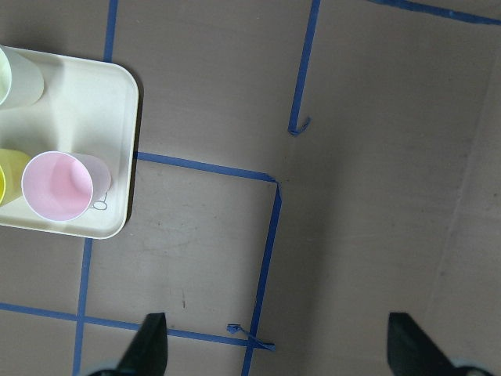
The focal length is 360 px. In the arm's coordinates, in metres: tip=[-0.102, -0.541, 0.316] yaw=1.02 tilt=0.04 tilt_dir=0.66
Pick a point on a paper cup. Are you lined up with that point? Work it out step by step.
Paper cup: pixel (63, 183)
Where the gripper would land: (255, 202)
Error right in the picture ≈ -0.240 m
Error up in the picture ≈ 0.034 m
Picture right, in the arm's axes = (cos(yaw), sin(yaw)) = (cos(1.02), sin(1.02)) = (0.523, 0.852)
Picture up, in the arm's axes = (-sin(yaw), cos(yaw)) = (-0.852, 0.523)
Move = error right × picture right + error up × picture up = -0.240 × (0.523, 0.852) + 0.034 × (-0.852, 0.523) = (-0.154, -0.187) m
Target = tip + move = (-0.102, -0.541) + (-0.154, -0.187) = (-0.256, -0.728) m
Length of the move = √((-0.154)² + (-0.187)²) = 0.242 m
Lined up (within 0.02 m)? 0.242 ≥ 0.02, so no
